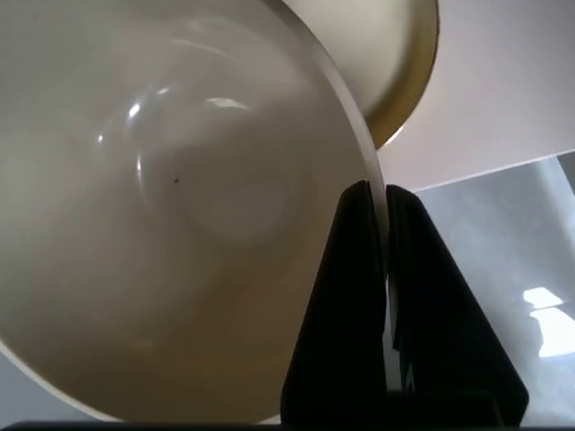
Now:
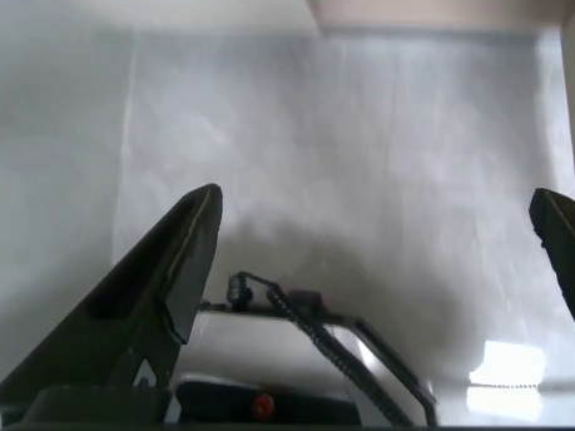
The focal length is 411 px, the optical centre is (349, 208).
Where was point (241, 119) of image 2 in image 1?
hidden
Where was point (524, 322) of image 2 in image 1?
out of view
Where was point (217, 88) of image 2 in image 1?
hidden
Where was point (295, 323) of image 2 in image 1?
out of view
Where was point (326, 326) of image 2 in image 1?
out of view
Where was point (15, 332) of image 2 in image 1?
out of view
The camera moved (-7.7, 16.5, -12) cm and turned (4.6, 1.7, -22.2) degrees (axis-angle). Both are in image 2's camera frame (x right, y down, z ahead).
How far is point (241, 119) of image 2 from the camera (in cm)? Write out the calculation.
Same point in image 1: hidden, so can't triangulate
Estimated depth ≈ 83.6 cm
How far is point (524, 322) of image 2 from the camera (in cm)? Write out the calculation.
Same point in image 1: out of view, so can't triangulate
Estimated depth ≈ 74.1 cm
